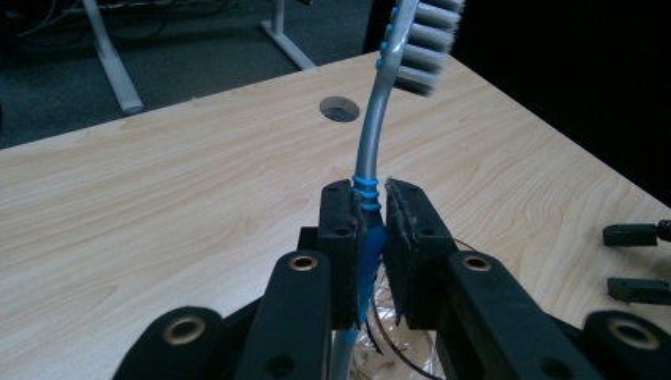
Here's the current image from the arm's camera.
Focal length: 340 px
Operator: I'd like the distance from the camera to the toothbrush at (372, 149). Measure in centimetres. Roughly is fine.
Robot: Approx. 10 centimetres
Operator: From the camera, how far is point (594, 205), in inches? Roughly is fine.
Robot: Approx. 15 inches
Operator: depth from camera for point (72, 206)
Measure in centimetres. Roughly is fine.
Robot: Approx. 28 centimetres
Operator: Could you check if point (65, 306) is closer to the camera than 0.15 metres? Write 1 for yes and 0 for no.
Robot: 0
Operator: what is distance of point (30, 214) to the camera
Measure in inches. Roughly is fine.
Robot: Approx. 11 inches
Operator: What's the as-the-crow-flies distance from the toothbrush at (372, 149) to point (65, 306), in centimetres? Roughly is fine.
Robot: Approx. 25 centimetres
